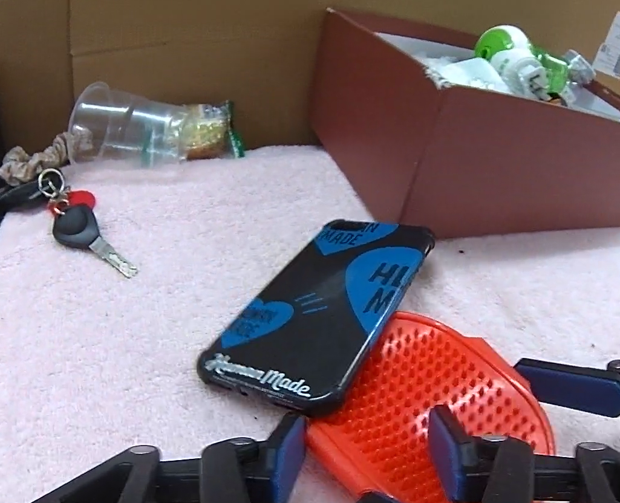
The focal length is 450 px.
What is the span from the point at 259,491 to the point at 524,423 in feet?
0.332

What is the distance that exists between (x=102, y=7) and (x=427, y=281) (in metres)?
0.299

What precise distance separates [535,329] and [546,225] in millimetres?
114

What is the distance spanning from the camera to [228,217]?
28.0 cm

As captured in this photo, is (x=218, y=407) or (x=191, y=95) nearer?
(x=218, y=407)

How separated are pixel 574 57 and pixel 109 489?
48.2cm

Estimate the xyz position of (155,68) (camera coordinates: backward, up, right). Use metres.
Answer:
(-0.320, 0.145, -0.122)

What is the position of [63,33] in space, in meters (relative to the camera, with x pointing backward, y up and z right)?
(-0.276, 0.168, -0.186)

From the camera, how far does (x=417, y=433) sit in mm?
145

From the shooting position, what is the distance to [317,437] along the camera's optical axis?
5.81 inches

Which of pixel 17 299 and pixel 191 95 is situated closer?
pixel 17 299

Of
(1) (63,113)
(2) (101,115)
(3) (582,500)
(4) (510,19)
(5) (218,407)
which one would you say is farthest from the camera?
(4) (510,19)

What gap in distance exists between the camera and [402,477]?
13.3 cm

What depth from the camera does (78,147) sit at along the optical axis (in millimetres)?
286

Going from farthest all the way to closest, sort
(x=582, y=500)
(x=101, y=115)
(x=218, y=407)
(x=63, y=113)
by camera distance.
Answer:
(x=63, y=113) > (x=101, y=115) > (x=218, y=407) > (x=582, y=500)

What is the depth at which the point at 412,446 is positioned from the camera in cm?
14.2

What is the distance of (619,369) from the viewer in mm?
149

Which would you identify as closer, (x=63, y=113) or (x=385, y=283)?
(x=385, y=283)

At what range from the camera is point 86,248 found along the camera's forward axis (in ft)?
0.802

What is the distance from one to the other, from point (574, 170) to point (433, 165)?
0.122m

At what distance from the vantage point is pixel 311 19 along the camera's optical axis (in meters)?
0.334

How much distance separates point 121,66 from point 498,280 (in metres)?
0.312

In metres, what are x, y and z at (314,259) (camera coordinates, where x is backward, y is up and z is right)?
(-0.212, -0.004, 0.002)
